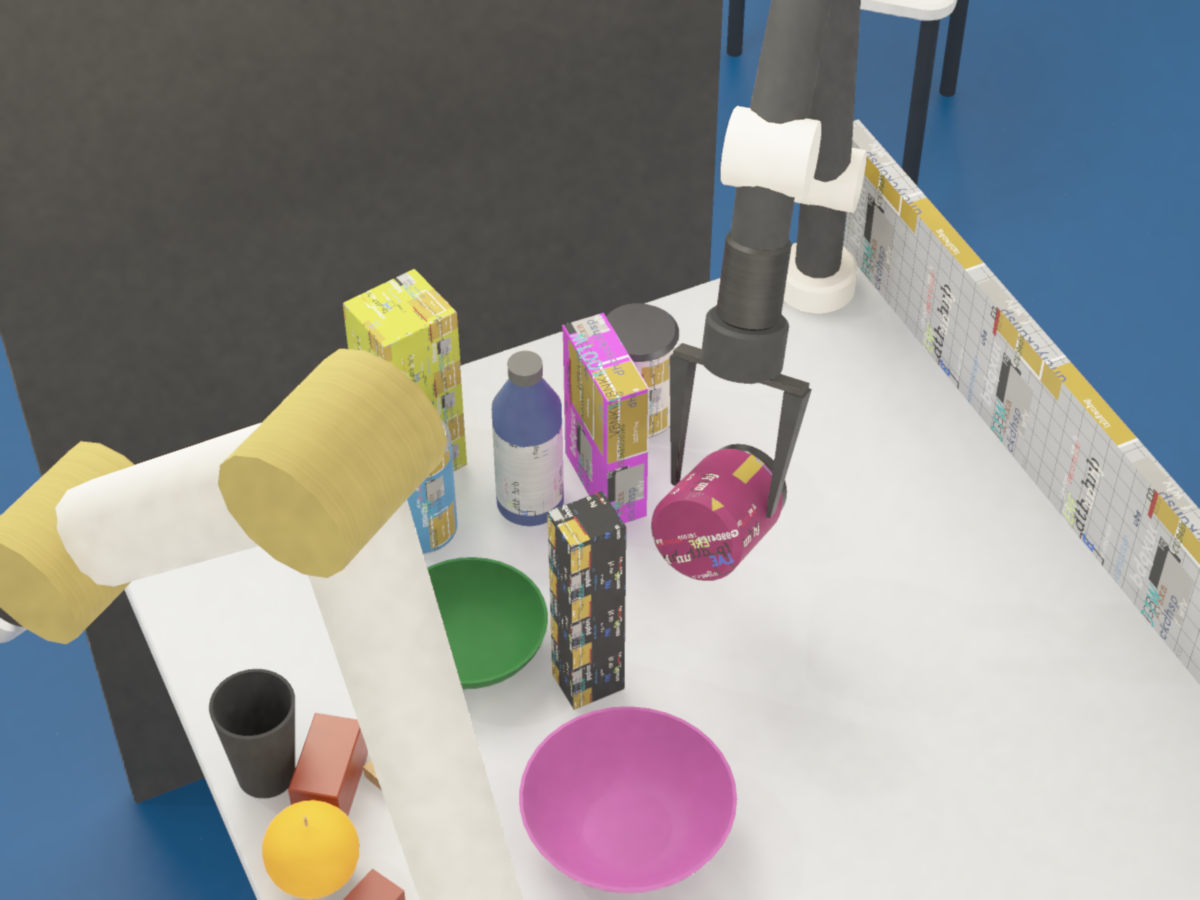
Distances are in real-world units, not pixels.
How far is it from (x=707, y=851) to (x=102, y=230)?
90.8cm

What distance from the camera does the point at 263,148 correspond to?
2.19 meters

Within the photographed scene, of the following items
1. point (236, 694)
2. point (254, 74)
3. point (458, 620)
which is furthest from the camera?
point (254, 74)

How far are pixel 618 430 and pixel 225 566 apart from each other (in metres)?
0.37

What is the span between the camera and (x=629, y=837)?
5.721ft

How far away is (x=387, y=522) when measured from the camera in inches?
44.39

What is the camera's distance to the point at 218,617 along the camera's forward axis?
1898 mm

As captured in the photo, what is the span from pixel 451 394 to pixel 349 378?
826 mm

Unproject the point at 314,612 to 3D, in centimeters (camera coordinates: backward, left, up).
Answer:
(-190.1, 24.6, -14.0)

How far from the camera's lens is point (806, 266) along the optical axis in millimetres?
2124

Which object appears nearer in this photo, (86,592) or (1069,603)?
(86,592)

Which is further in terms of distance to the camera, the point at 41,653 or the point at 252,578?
the point at 41,653

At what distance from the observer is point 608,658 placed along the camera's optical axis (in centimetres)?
180.2

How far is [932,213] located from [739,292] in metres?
0.42

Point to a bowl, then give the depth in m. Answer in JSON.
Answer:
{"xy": [488, 618], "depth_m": 1.891}

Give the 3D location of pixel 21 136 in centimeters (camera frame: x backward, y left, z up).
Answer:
(-205.4, 53.9, 29.2)

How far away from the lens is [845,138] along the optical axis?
1.99 m

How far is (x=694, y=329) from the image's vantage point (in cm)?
213.3

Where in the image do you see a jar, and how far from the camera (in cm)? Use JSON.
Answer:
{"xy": [716, 513], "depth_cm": 174.8}
